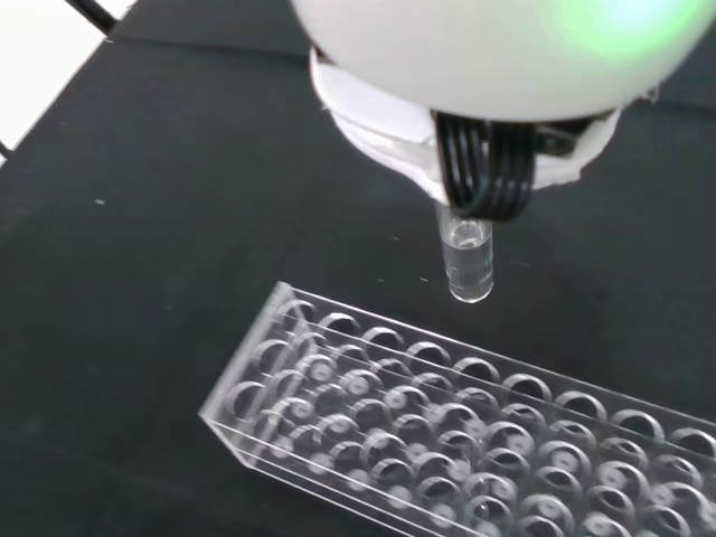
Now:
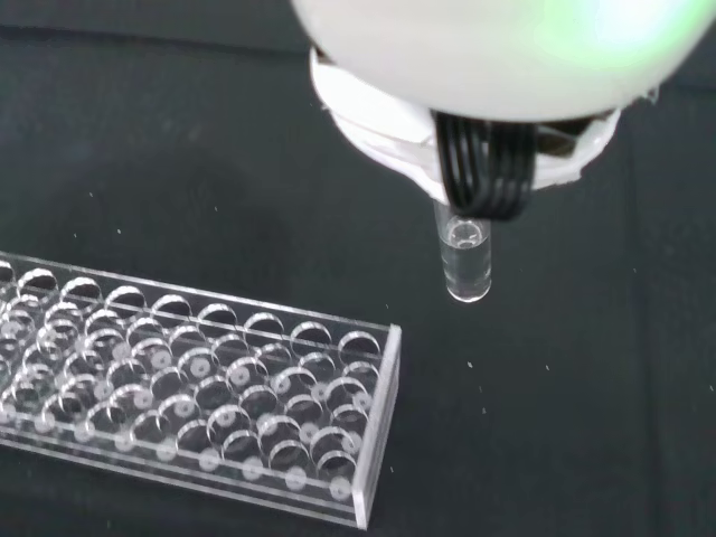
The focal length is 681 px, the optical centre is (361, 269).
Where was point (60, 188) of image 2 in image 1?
[371, 224]
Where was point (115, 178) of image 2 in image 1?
[425, 217]
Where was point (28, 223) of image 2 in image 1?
[341, 257]
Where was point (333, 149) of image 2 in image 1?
[664, 200]
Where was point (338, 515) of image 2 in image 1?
out of view
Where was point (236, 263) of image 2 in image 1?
[559, 322]
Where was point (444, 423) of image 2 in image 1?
out of view
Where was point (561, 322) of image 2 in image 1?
out of view
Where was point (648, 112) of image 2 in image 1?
out of view
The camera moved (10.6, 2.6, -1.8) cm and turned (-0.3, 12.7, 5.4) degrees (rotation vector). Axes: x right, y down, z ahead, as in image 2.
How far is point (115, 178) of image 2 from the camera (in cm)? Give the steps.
Same point in image 1: (425, 217)
Lens distortion: small
Corrected for the turn = (425, 217) rotated by (0.3, -12.7, -5.4) degrees = (268, 214)
Parallax in x = 268 − 115 = 153 px
Pixels from centre = 268 − 361 = -93 px
Depth = (focal length × move right − pixels from centre × move ahead) ÷ parallax = (681 × 10.6 − (-93) × (-1.8)) ÷ 153 = (7218.6 − 167.4) ÷ 153 = 7051.2 ÷ 153 = 46.1 cm
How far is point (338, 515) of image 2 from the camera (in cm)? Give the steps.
Same point in image 1: out of view, so can't triangulate
Depth by eye ≈ 34.9 cm
